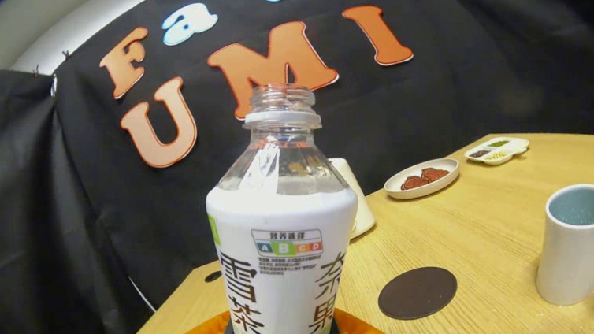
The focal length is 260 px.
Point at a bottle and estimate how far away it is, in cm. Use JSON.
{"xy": [279, 262], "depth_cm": 8.2}
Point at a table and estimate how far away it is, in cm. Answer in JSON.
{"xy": [481, 239], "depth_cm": 27.1}
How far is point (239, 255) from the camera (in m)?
0.09
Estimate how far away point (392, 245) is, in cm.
37.5
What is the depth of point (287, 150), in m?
0.09
